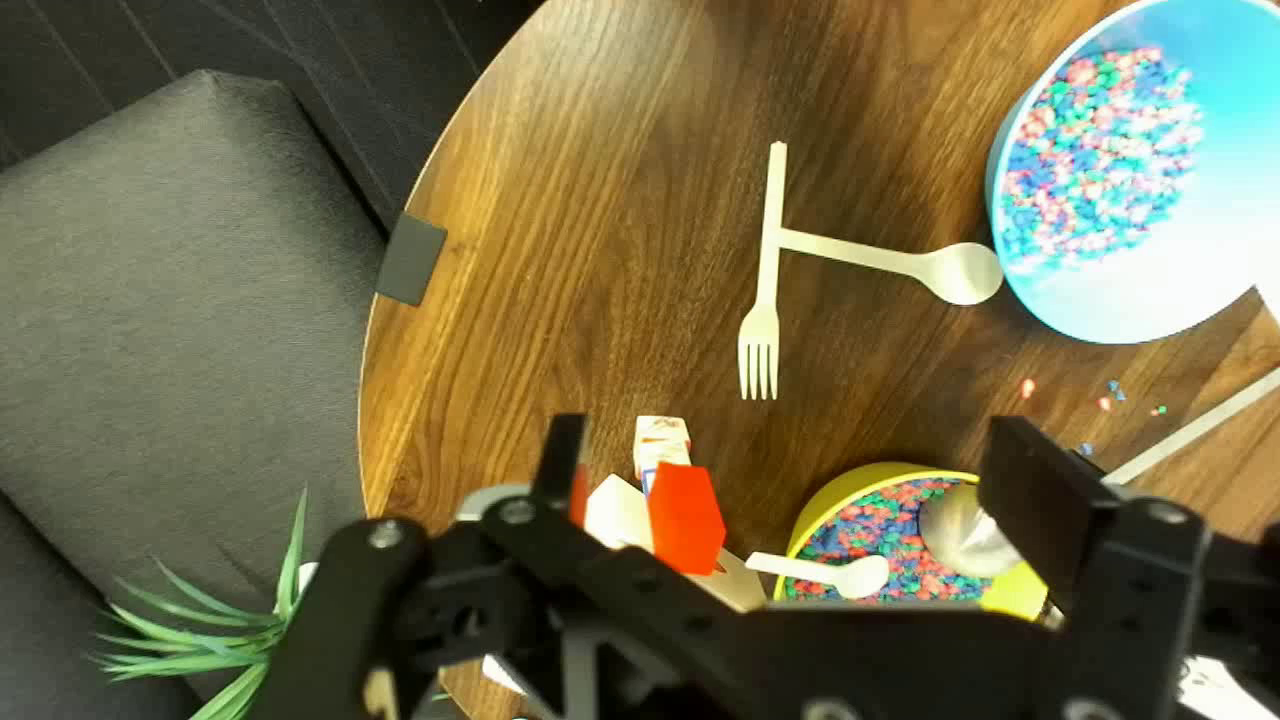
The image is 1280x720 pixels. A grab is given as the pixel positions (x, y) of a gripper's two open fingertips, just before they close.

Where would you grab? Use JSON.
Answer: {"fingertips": [[641, 509], [728, 522]]}

